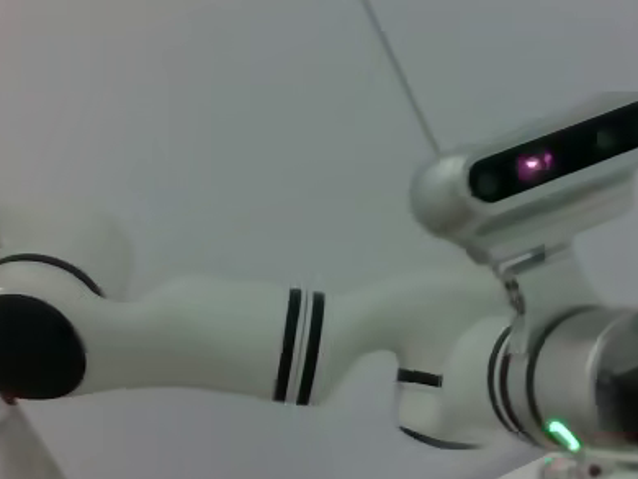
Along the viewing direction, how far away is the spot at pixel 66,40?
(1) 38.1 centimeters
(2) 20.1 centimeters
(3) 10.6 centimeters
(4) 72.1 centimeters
(4)
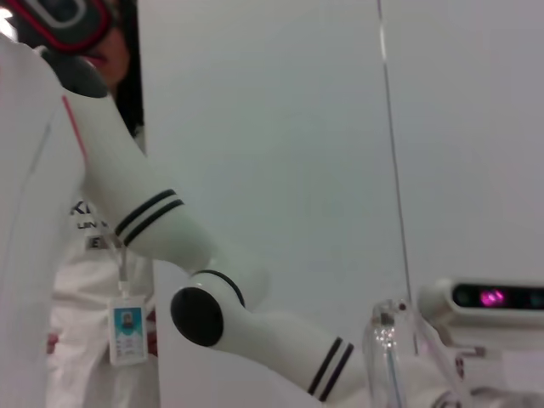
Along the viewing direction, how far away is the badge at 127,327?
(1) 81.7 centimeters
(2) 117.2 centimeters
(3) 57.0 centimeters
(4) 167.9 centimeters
(1)
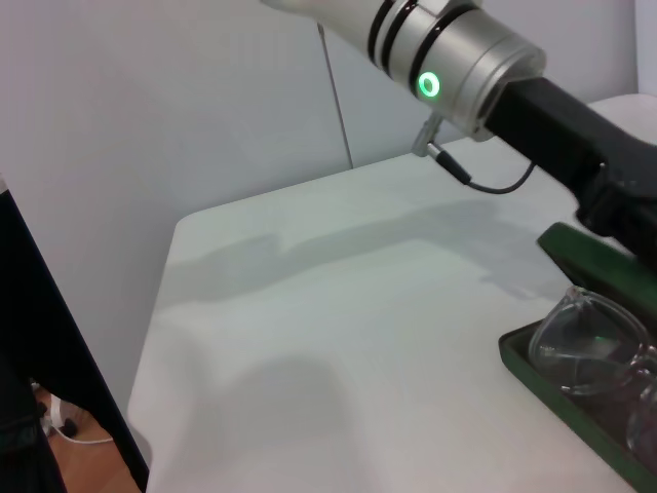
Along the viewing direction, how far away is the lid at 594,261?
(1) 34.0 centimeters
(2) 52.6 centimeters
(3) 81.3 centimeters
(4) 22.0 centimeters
(1)
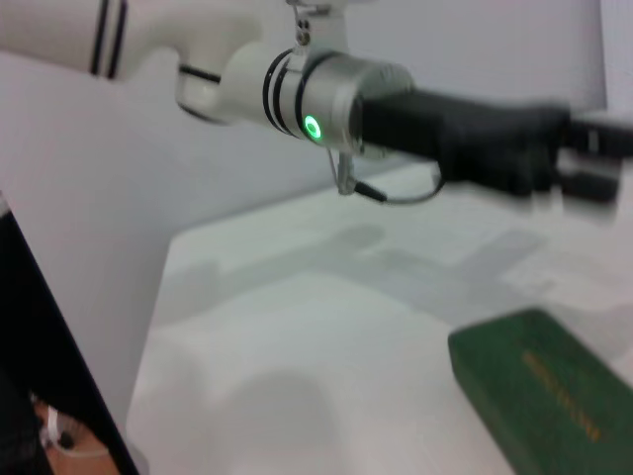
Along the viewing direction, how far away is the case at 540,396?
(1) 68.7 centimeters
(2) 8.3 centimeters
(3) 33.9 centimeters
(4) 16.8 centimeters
(3)
